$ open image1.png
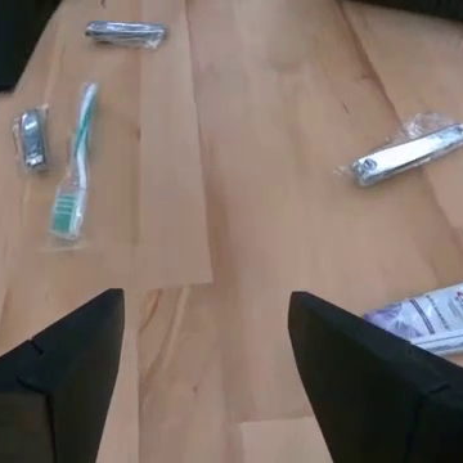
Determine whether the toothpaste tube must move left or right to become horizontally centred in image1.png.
left
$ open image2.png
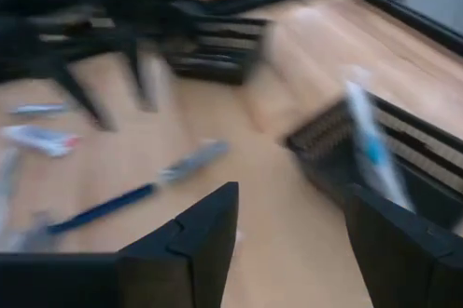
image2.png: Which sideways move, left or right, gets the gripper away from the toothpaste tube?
right
